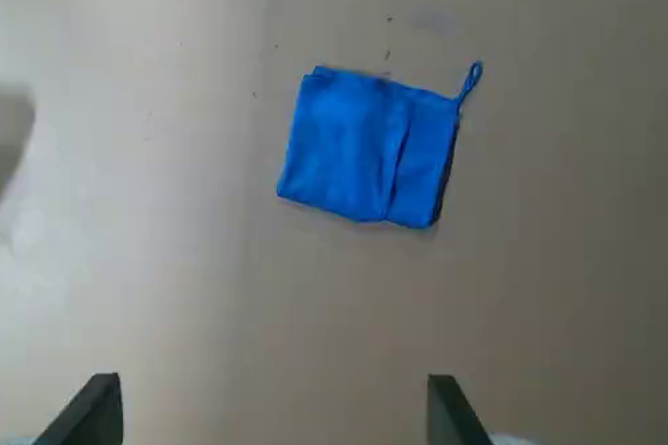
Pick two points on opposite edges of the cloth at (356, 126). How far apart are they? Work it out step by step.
True span ≈ 17.0 cm
Opposite edges: (294, 112), (451, 149)
Apparent span = √((451 − 294)² + (149 − 112)²) = 161 px
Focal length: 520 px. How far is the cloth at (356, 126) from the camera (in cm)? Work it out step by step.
Distance = focal length × true span ÷ apparent span = 520 × 17.0 ÷ 161 = 54.9 cm
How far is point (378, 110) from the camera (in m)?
0.541
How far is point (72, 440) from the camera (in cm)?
10.9
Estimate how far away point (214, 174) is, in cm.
56.9
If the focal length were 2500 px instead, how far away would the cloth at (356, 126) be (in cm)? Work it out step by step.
Distance = focal length × true span ÷ apparent span = 2500 × 17.0 ÷ 161 = 264.0 cm
